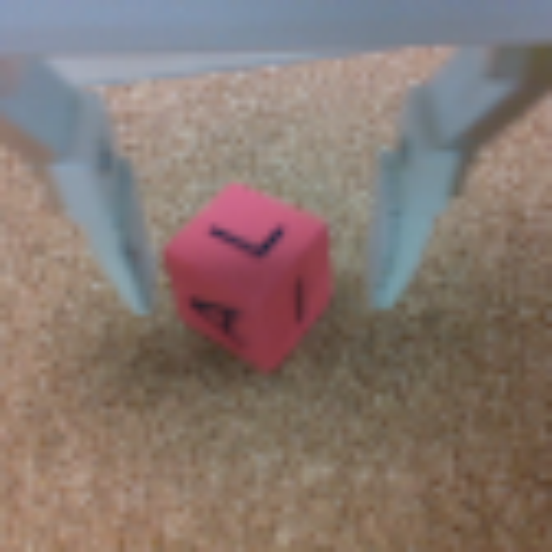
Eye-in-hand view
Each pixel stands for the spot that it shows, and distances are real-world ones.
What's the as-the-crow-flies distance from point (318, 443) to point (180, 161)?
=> 12.6 centimetres.
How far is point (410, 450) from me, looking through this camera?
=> 18.4 centimetres.
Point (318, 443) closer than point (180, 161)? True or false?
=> True.
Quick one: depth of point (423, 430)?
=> 18.8 centimetres.
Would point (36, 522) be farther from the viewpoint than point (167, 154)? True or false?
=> False.
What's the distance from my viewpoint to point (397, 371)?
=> 20.0 centimetres.
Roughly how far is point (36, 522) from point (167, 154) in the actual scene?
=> 14.0 centimetres.
